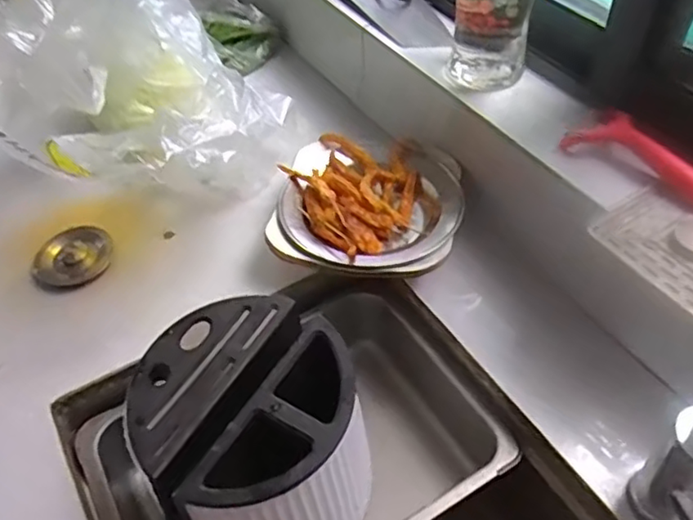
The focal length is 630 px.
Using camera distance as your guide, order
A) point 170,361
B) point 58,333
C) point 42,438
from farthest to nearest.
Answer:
point 58,333 > point 42,438 > point 170,361

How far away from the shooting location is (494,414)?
0.573m

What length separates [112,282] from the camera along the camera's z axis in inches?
26.26

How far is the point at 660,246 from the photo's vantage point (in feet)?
1.672

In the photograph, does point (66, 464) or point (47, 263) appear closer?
point (66, 464)

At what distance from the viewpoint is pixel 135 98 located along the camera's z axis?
0.701 m

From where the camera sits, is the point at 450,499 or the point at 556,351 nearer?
the point at 450,499

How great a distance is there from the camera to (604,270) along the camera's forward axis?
0.601 metres

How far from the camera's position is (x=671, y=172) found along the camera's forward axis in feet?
1.768

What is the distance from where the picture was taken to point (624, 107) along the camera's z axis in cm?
59.6

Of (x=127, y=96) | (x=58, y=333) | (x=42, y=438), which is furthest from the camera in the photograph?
(x=127, y=96)

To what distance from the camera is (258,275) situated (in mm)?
679

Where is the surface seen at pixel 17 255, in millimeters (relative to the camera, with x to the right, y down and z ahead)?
(-351, -5, 677)

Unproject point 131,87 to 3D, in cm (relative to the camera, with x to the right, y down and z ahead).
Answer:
(-23.6, -18.9, 69.4)

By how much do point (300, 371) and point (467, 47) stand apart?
0.379m

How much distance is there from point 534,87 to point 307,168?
0.257 m

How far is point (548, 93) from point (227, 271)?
0.385 metres

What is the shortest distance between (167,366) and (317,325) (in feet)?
0.404

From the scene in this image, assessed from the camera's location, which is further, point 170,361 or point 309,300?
point 309,300

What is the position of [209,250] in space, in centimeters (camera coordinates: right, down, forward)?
(-14.9, -1.0, 69.1)

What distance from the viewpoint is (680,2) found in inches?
21.12

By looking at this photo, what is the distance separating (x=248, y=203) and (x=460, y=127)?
265 mm

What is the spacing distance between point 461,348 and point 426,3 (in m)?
0.439
